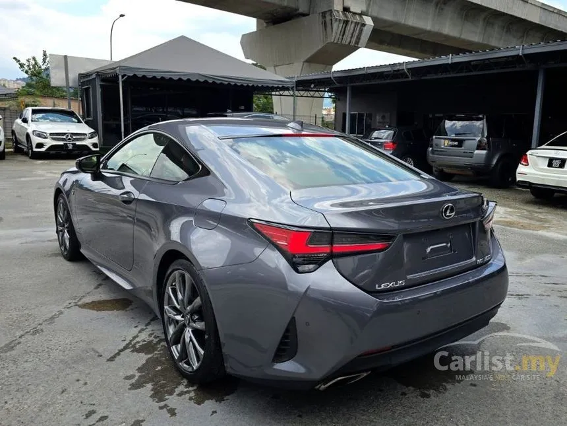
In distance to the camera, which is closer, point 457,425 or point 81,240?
point 457,425

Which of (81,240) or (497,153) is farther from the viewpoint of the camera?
(497,153)

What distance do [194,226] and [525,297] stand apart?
310cm

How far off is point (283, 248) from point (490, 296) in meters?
1.25

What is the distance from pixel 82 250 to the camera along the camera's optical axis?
185 inches

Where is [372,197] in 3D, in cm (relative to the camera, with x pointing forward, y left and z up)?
(264, -46, 8)

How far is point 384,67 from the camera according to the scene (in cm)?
1700

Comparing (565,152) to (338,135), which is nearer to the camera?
(338,135)

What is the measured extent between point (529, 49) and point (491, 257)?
11.5m

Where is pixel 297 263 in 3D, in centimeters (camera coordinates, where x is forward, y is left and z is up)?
(229, -6, -23)

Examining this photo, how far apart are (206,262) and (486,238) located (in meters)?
1.60

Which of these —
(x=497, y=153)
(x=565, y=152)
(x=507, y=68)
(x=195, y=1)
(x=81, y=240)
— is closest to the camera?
(x=81, y=240)

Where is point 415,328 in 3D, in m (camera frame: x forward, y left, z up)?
(2.38, -0.62, -0.54)

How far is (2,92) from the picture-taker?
1719 inches

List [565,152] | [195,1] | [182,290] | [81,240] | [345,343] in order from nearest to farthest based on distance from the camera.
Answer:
[345,343]
[182,290]
[81,240]
[565,152]
[195,1]

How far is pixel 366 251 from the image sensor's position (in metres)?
2.33

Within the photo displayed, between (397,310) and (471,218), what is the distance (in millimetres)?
765

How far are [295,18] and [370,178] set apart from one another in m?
21.9

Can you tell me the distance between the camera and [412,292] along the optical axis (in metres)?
2.42

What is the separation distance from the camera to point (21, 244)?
5.94m

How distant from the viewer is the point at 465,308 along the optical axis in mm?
2607

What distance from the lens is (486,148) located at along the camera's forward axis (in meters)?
12.1

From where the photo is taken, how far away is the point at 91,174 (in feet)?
14.4
